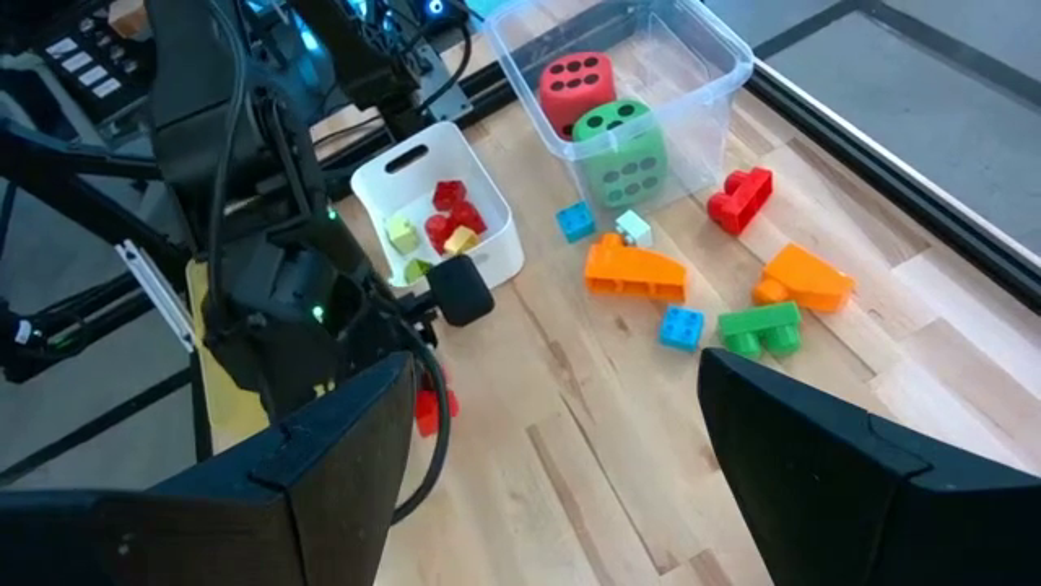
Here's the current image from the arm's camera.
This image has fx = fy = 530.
Would pulling the red block at (736, 204) to the right bring it closer to the centre of the photo? no
Which vertical line of a 3x3 composition grid lies farther from the red block at (736, 204): left or right? left
